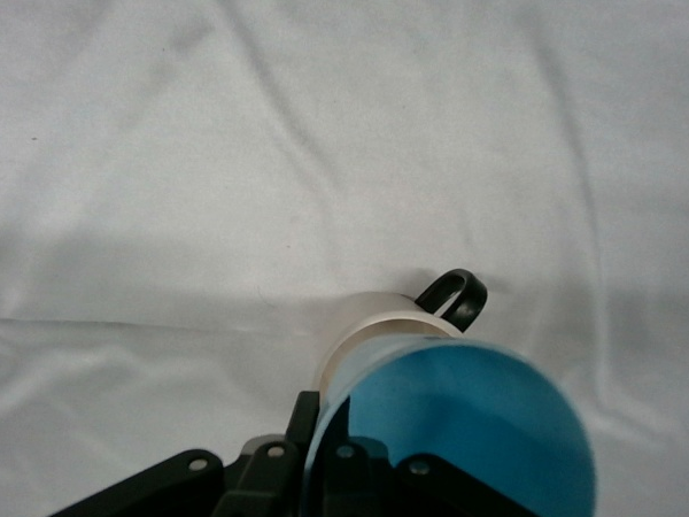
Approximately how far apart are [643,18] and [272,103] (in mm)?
265

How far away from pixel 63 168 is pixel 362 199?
7.89 inches

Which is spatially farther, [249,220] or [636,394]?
[636,394]

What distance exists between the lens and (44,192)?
0.297 meters

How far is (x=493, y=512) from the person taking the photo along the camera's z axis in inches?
3.65

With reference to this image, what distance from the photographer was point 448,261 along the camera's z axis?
1.036ft

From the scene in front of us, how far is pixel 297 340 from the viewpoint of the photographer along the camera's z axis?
316 mm

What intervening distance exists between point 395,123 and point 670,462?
0.335 meters

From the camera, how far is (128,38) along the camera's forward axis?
291 mm

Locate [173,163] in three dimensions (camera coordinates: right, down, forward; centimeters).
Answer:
(-11.5, -6.4, 30.0)

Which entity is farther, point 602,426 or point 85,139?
point 602,426

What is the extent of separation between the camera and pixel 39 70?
290mm

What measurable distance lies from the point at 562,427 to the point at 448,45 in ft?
0.832

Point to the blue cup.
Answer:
[462,430]

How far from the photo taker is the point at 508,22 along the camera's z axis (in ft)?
0.992

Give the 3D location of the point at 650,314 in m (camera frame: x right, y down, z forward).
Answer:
(0.229, 0.042, 0.327)

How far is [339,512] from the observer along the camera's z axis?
0.087m

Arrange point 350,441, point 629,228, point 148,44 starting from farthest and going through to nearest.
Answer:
point 629,228
point 148,44
point 350,441

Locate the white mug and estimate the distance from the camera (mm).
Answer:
(377,316), 238 mm
